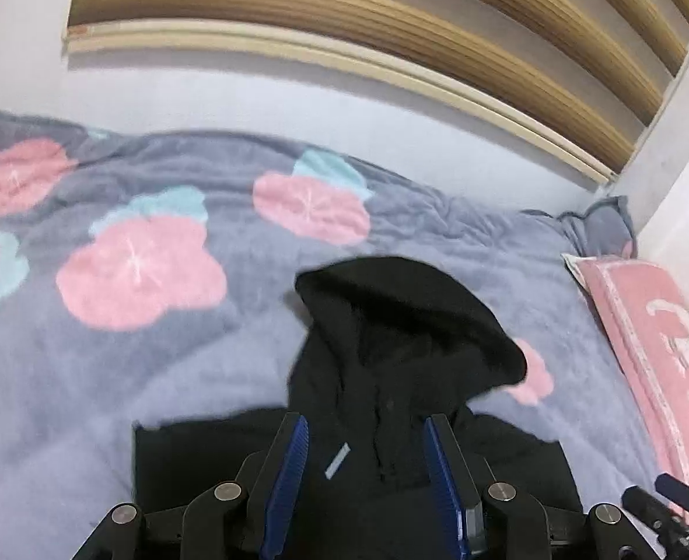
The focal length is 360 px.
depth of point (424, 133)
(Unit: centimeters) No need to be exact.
~73 centimeters
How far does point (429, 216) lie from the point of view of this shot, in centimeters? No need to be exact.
~71 centimeters
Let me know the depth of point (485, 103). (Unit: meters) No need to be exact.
~0.66 meters
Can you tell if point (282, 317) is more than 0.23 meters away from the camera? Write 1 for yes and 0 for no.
1
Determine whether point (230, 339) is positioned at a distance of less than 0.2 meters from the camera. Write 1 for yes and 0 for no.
0
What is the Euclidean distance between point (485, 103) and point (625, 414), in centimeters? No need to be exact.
~69 centimeters
